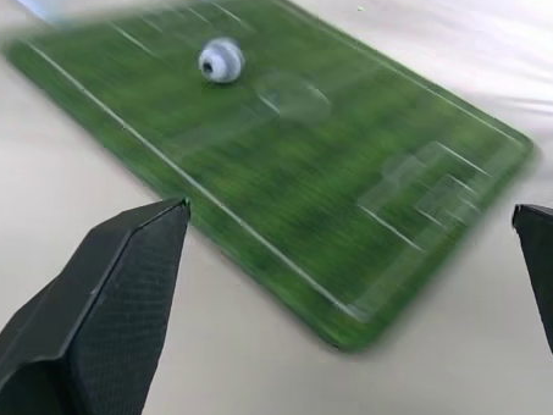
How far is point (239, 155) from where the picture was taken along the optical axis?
22.0 centimetres

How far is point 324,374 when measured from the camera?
0.16m

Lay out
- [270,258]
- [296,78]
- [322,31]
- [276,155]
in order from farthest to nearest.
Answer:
1. [322,31]
2. [296,78]
3. [276,155]
4. [270,258]

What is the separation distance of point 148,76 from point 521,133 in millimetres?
215

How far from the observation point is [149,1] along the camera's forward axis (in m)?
0.31

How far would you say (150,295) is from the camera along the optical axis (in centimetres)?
8.2

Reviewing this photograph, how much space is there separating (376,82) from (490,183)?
3.74 inches

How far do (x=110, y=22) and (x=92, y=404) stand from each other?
10.49 inches

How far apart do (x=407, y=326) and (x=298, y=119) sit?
0.12 meters

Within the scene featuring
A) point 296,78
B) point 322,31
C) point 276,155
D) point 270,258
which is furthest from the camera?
point 322,31

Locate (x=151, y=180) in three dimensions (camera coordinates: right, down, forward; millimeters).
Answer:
(-50, -11, 201)

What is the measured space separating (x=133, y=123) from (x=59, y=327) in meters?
0.17

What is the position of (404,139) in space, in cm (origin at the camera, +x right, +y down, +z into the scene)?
(6.8, -3.6, 25.0)

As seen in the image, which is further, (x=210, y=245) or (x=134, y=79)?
(x=134, y=79)

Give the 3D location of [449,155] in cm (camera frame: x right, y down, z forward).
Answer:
(9.1, -2.7, 24.6)

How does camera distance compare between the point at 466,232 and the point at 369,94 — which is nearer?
the point at 466,232

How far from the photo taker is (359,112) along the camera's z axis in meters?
0.26

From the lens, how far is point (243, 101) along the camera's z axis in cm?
24.9

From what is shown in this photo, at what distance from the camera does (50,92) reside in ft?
0.75

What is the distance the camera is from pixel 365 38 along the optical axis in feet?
1.08

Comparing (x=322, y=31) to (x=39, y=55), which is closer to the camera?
(x=39, y=55)

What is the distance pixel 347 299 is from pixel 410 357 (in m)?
0.03

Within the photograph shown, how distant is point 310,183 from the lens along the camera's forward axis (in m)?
0.21
